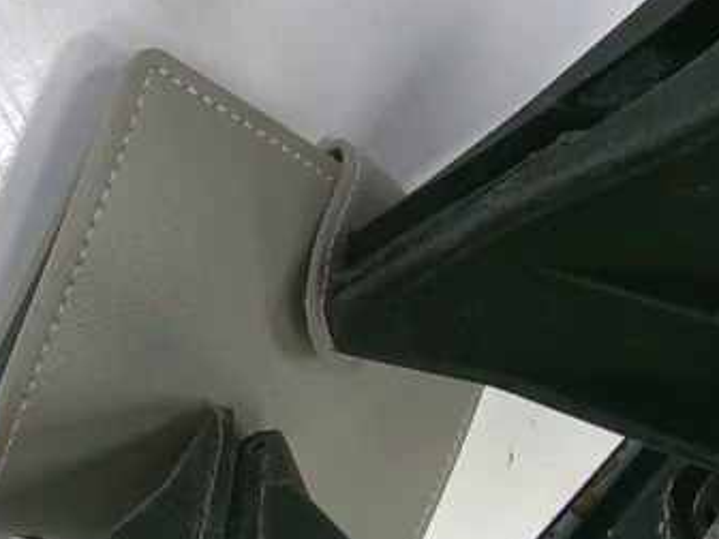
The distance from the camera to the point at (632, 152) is 0.11 m.
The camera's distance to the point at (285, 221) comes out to 0.14 m.
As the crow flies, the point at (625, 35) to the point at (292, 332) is 0.07 m.
